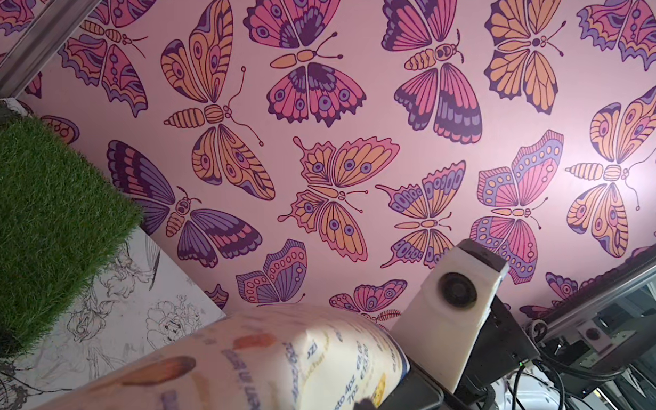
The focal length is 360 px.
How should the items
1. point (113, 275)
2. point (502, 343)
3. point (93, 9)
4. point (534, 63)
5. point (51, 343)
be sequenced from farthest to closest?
1. point (534, 63)
2. point (93, 9)
3. point (113, 275)
4. point (51, 343)
5. point (502, 343)

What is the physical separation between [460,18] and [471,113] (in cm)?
15.0

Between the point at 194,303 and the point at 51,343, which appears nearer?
the point at 51,343

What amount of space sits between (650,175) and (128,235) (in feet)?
3.194

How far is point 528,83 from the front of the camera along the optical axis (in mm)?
663

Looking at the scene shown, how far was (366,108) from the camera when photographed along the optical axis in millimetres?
655

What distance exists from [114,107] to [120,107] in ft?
0.038

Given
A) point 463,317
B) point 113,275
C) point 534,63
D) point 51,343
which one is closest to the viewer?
point 463,317

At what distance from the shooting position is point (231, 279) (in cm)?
75.1

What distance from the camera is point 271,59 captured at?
619 millimetres

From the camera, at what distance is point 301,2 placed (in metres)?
0.595

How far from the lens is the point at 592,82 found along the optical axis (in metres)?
0.669

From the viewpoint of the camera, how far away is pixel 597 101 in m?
0.681

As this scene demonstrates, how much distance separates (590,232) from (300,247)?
597 mm

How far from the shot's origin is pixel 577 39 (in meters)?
0.645

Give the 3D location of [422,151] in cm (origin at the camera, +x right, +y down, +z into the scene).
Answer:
(17.5, -9.3, 68.8)

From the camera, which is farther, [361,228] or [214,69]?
[361,228]

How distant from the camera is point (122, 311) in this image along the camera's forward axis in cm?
51.6

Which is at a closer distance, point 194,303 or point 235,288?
point 194,303

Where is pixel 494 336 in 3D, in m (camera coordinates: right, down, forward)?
(0.129, 0.096, 0.283)

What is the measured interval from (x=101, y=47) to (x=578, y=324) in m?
1.076

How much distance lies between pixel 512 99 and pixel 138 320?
724mm

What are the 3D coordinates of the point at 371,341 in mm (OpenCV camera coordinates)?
(20, 61, 172)
